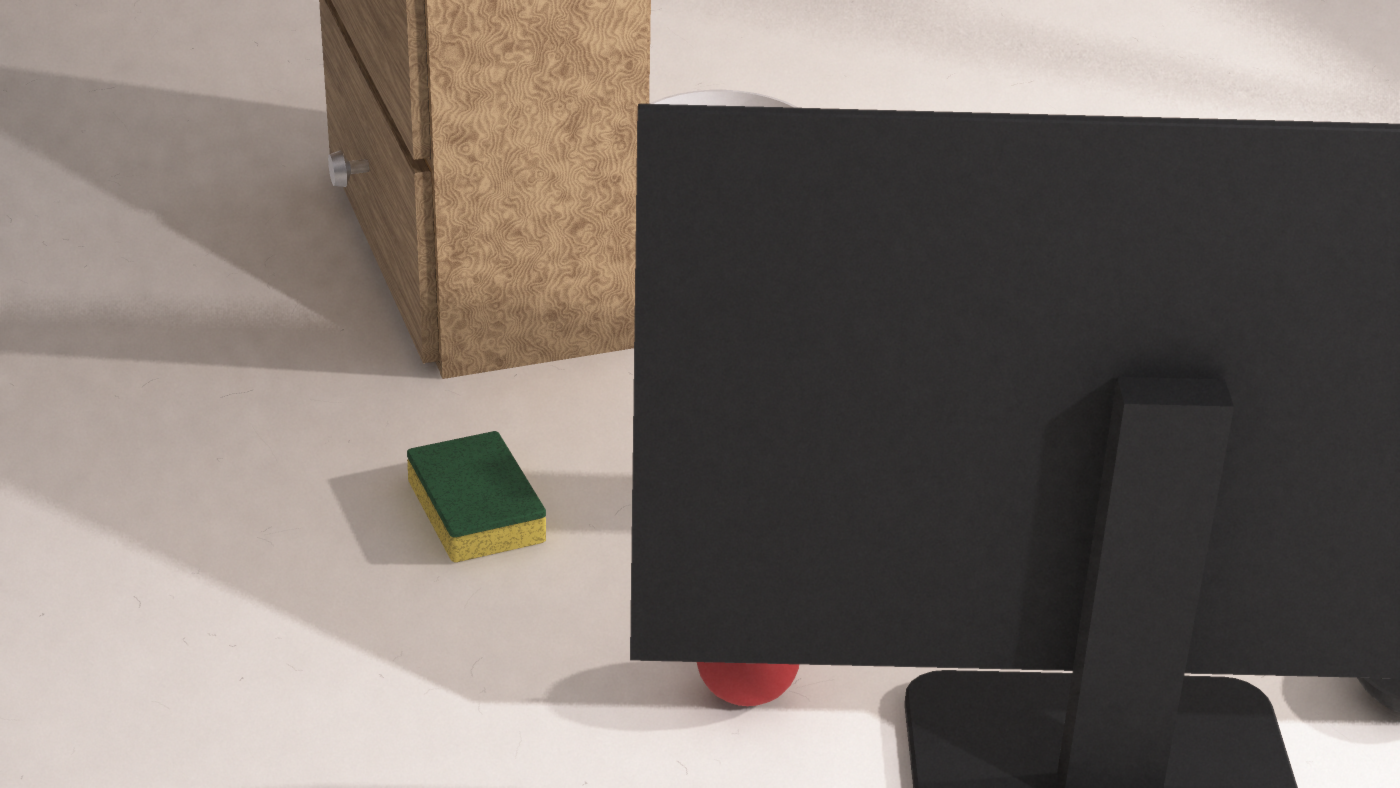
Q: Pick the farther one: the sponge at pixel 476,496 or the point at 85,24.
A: The point at 85,24.
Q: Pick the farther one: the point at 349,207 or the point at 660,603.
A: The point at 349,207.
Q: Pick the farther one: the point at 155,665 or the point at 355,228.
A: The point at 355,228.
